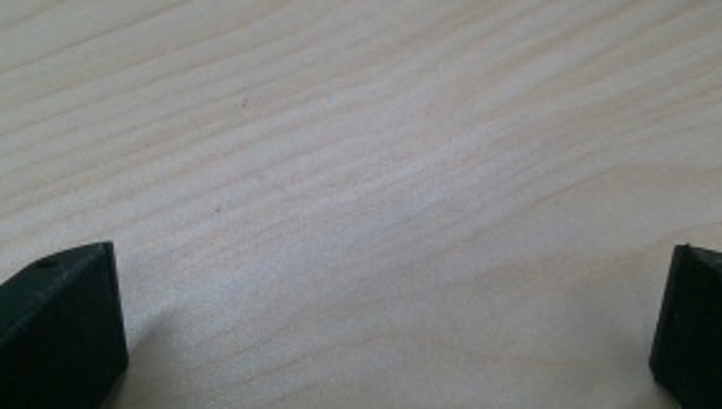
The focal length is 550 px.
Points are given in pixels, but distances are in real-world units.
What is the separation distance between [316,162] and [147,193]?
0.036 metres

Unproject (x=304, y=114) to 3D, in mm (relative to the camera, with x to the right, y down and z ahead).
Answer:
(-13, -20, 123)

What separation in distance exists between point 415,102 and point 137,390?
0.270 feet

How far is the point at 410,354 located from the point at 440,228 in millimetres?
26

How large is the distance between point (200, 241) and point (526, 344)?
0.065m

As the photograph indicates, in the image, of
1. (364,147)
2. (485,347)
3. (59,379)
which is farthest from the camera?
(364,147)

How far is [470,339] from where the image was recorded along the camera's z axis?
99 mm

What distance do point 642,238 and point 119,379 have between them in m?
0.102

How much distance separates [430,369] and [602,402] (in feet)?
0.098

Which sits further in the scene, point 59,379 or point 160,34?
point 160,34

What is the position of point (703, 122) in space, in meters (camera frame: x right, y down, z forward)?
(0.075, -0.018, 0.124)

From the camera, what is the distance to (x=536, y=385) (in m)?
0.095

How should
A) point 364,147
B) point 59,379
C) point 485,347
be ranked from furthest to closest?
1. point 364,147
2. point 485,347
3. point 59,379

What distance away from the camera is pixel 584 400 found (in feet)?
0.309

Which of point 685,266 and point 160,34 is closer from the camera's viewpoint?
point 685,266

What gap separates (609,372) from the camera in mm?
97

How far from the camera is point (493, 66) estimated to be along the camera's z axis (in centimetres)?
13.1

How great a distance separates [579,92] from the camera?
0.127m

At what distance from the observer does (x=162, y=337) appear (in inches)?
3.85

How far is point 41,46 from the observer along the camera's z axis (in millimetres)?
132

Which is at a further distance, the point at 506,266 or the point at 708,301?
the point at 506,266

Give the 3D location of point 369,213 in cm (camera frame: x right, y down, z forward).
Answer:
(0.2, 0.2, 11.1)

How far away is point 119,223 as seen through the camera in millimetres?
109
